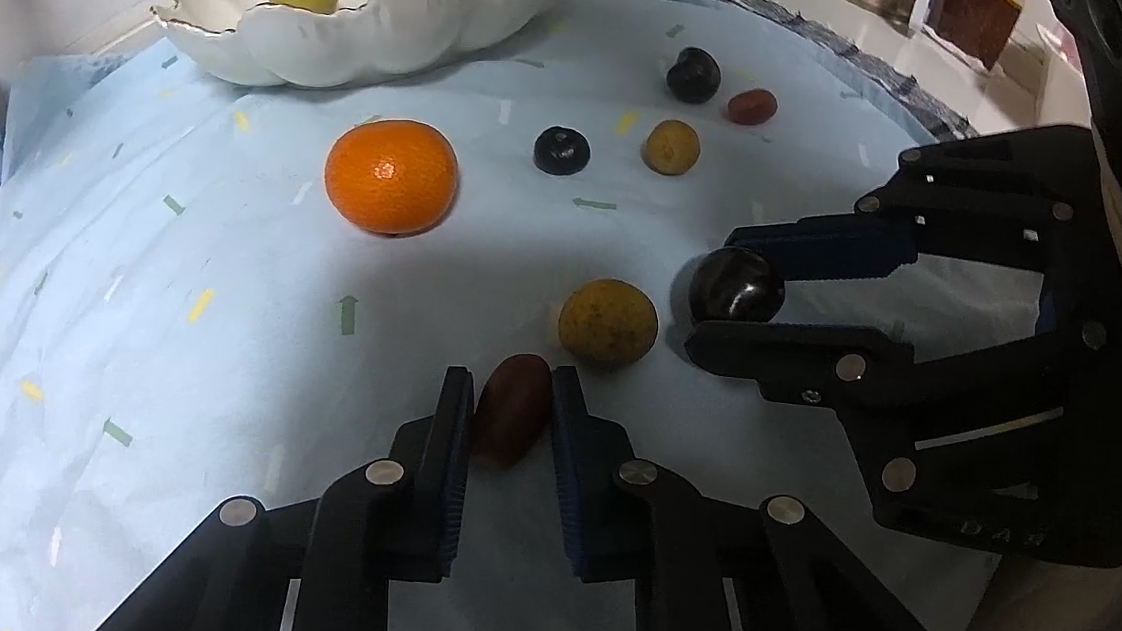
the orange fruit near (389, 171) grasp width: 2in
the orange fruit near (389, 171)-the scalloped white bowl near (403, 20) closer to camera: the orange fruit
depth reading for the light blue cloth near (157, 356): 5in
